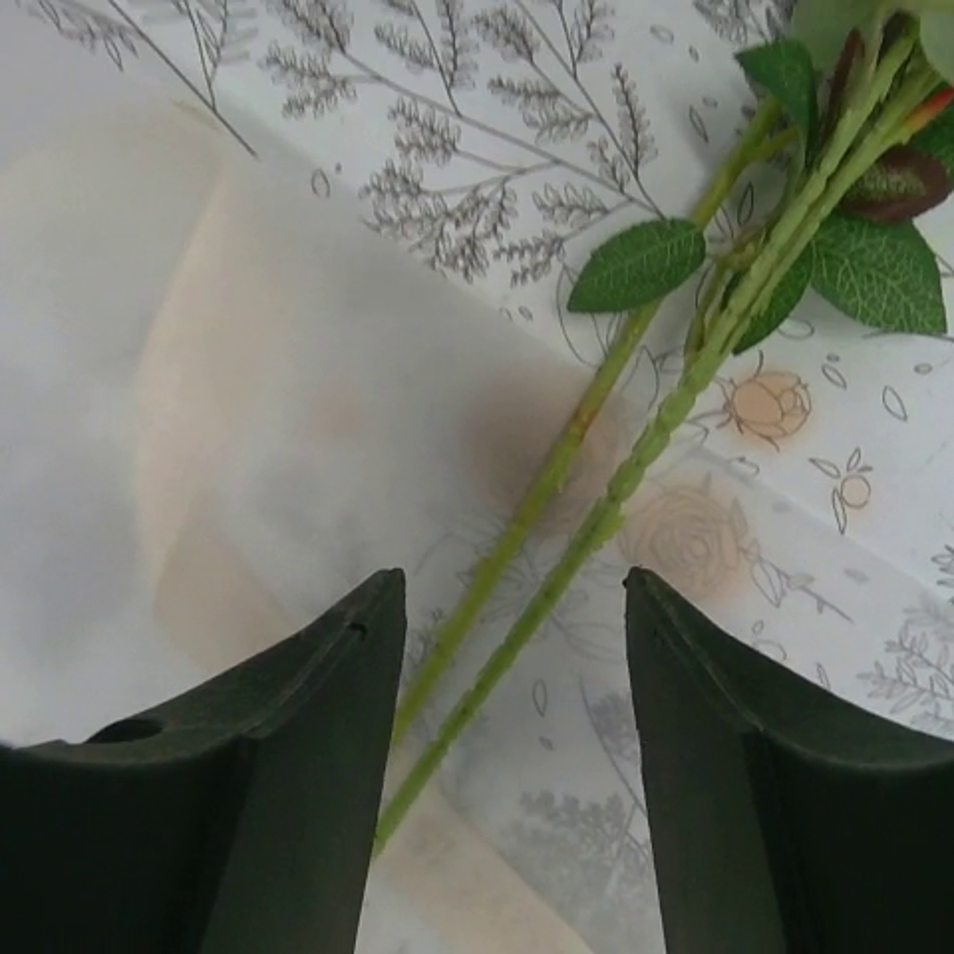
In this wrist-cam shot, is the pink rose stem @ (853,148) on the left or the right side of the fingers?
right
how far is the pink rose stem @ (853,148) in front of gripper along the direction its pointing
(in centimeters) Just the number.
7.8
